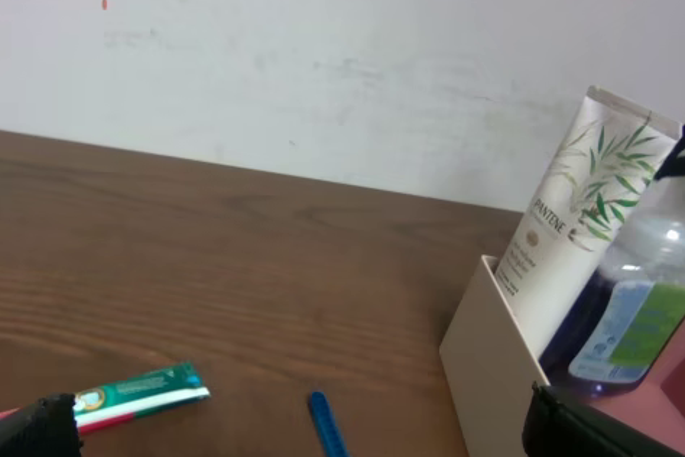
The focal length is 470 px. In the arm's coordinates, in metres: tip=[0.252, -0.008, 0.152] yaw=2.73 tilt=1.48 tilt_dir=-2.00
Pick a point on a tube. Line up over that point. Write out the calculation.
Tube: at (622, 138)
Where the gripper would land: below the picture
Offset right in the picture ≈ 0.161 m
Offset up in the picture ≈ 0.166 m
Picture right, in the arm's axes = (cos(yaw), sin(yaw)) = (cos(2.73), sin(2.73)) = (-0.916, 0.400)
Picture up, in the arm's axes = (-sin(yaw), cos(yaw)) = (-0.400, -0.916)
Move = offset right * picture right + offset up * picture up = 0.161 * (-0.916, 0.400) + 0.166 * (-0.400, -0.916) = (-0.214, -0.088) m
Goal = tip + move = (0.252, -0.008) + (-0.214, -0.088) = (0.038, -0.096) m
Length of the move = sqrt((-0.214)^2 + (-0.088)^2) = 0.231 m
Already lined up (within 0.02 m)? 0.231 >= 0.02, so no
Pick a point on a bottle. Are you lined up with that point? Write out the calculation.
Bottle: at (646, 285)
Where the gripper would land: below the picture
Offset right in the picture ≈ 0.218 m
Offset up in the picture ≈ 0.158 m
Picture right, in the arm's axes = (cos(yaw), sin(yaw)) = (cos(2.73), sin(2.73)) = (-0.916, 0.400)
Picture up, in the arm's axes = (-sin(yaw), cos(yaw)) = (-0.400, -0.916)
Move = offset right * picture right + offset up * picture up = 0.218 * (-0.916, 0.400) + 0.158 * (-0.400, -0.916) = (-0.263, -0.058) m
Goal = tip + move = (0.252, -0.008) + (-0.263, -0.058) = (-0.011, -0.066) m
Length of the move = sqrt((-0.263)^2 + (-0.058)^2) = 0.269 m
Lined up (within 0.02 m)? 0.269 >= 0.02, so no
